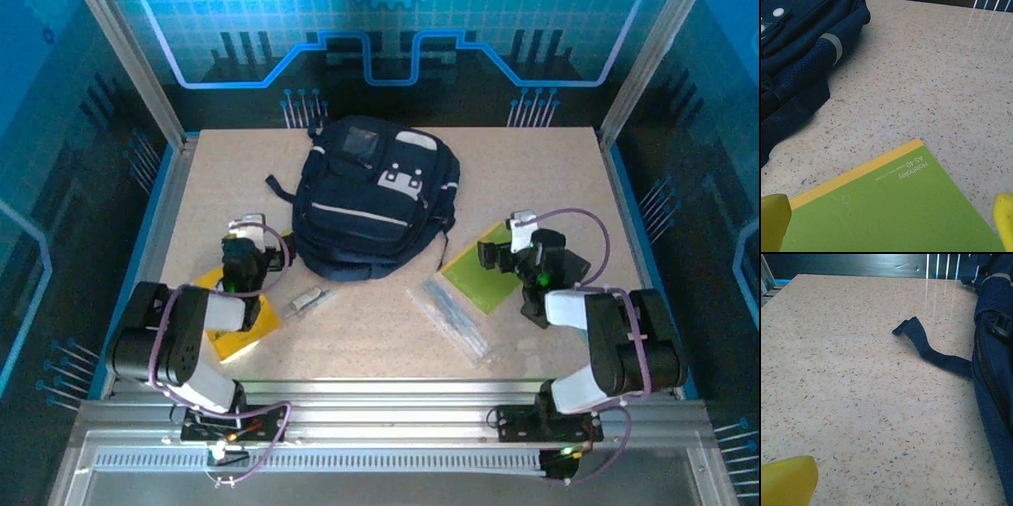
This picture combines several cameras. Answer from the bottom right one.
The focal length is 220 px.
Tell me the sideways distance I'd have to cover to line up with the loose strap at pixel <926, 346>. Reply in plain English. Approximately 0.2 cm right.
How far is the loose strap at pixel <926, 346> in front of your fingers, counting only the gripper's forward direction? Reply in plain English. 18.8 cm ahead.
